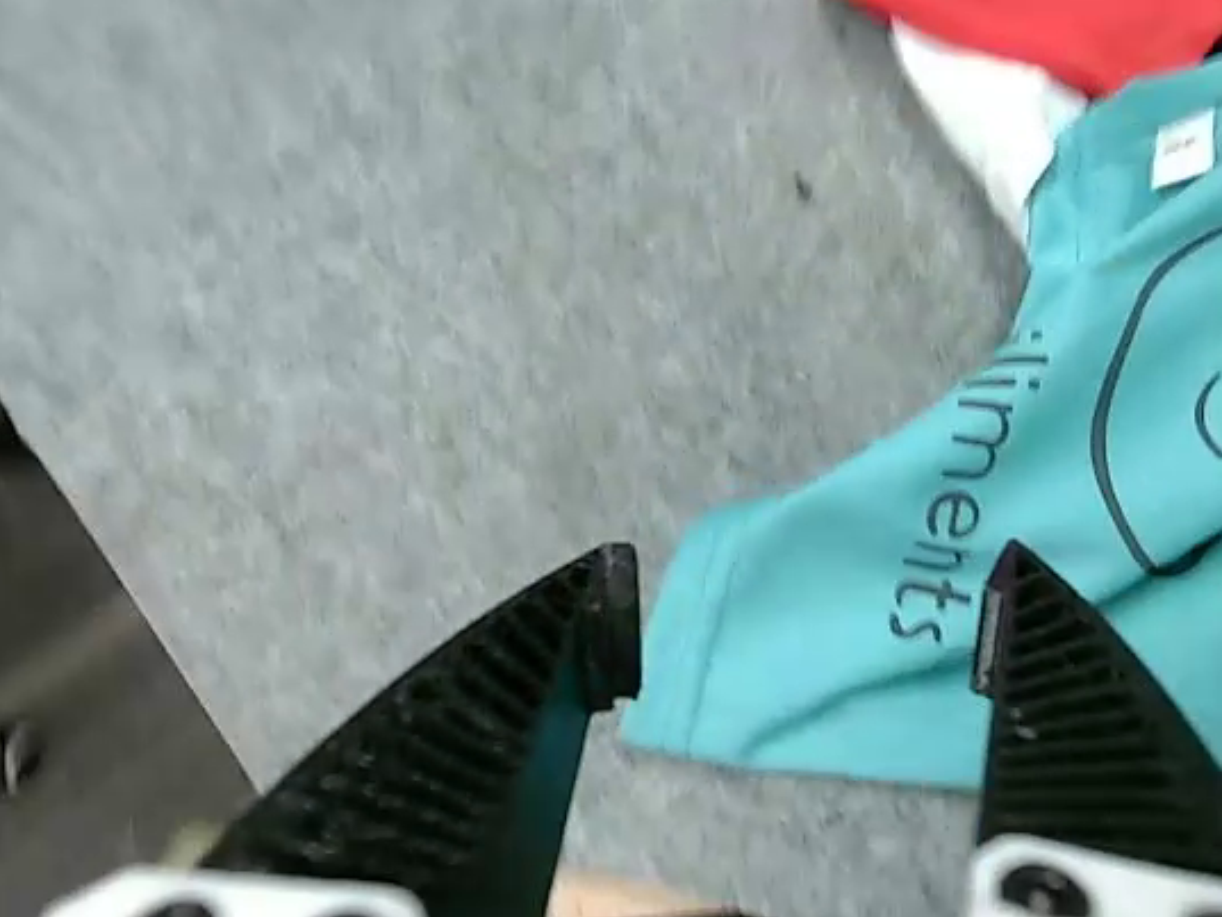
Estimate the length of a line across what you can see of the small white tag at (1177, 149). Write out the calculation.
Physical span ≈ 1.4 cm
Opposite edges: (1157, 149), (1214, 149)
Span in the image = 1214 - 1157 = 57 px
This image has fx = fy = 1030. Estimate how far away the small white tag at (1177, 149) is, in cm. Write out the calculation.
Depth = focal length · physical span / span in the image = 1030 · 1.4 / 57 = 25.3 cm
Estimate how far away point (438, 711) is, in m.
0.098
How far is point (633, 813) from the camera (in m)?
0.274
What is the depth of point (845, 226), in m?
0.273
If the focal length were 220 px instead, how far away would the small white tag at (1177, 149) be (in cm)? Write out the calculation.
Depth = focal length · physical span / span in the image = 220 · 1.4 / 57 = 5.4 cm
